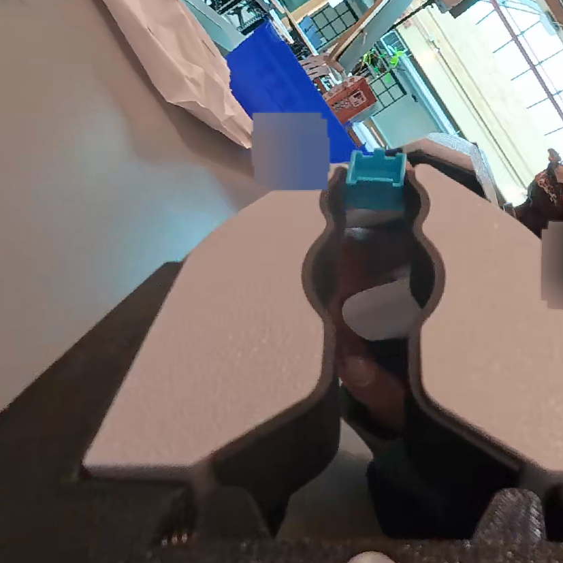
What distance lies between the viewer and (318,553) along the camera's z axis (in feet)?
0.182

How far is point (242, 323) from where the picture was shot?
0.280 feet

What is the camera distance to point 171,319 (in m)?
0.088

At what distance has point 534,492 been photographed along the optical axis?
0.201ft

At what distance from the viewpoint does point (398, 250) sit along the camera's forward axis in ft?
0.647

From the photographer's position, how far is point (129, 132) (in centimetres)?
35.2

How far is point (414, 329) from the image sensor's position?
0.082 meters

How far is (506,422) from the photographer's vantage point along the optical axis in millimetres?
67

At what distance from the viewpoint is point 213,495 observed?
0.065 metres
